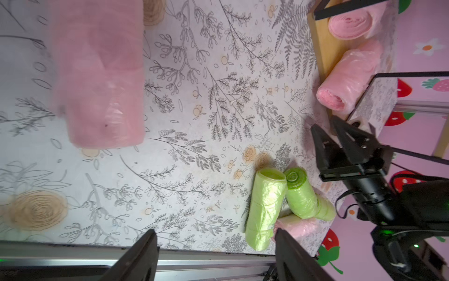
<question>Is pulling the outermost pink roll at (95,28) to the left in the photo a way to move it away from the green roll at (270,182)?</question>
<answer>yes</answer>
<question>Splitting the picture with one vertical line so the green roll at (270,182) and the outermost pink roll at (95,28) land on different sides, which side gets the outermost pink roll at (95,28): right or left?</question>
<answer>left</answer>
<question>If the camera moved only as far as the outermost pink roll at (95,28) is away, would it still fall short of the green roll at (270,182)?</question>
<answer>yes</answer>
